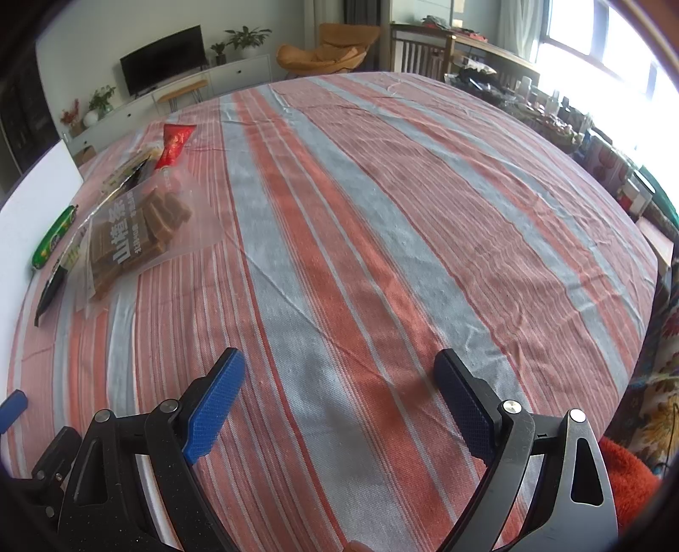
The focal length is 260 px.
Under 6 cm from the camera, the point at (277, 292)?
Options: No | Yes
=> No
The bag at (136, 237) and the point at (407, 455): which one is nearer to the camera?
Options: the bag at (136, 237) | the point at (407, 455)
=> the point at (407, 455)
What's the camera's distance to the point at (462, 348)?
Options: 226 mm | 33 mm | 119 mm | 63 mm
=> 119 mm
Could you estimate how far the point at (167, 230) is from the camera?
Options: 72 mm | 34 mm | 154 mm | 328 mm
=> 154 mm
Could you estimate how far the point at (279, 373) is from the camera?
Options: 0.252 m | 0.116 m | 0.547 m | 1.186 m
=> 0.116 m
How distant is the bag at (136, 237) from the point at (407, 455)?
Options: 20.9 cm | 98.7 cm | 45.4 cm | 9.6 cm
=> 20.9 cm
